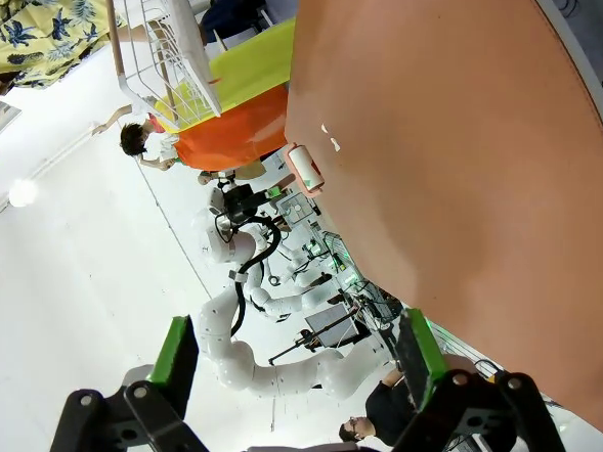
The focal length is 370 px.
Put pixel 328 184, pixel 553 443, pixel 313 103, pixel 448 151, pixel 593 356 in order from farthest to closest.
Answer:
pixel 328 184, pixel 313 103, pixel 448 151, pixel 593 356, pixel 553 443

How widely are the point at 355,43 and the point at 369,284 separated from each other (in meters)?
2.059

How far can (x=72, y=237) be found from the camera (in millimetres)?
3671

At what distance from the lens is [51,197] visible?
363.8 cm

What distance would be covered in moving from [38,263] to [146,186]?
1600mm

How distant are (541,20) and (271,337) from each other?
4.070 meters

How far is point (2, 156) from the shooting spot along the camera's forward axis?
2.993m

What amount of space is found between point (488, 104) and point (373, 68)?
0.613ft

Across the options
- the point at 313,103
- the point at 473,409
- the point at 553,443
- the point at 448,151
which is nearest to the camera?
the point at 553,443

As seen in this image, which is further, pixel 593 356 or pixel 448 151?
pixel 448 151

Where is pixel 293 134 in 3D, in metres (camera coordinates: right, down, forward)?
(-0.028, -0.308, 1.220)

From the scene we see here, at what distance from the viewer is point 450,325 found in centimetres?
62.8

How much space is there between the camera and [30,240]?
3.471m

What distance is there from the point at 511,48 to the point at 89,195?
4.446 metres

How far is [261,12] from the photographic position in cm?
335.7

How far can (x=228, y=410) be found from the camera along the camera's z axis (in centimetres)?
371.0

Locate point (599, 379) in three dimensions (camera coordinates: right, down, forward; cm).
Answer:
(27.4, 14.1, 23.9)

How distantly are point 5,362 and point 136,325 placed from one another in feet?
5.776

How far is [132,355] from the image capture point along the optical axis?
3.725 metres

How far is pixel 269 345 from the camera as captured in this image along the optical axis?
395.6cm

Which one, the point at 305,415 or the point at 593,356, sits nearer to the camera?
the point at 593,356

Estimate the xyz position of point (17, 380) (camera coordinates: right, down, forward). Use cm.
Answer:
(-325.9, 176.9, 308.1)

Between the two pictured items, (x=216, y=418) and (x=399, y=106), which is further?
(x=216, y=418)
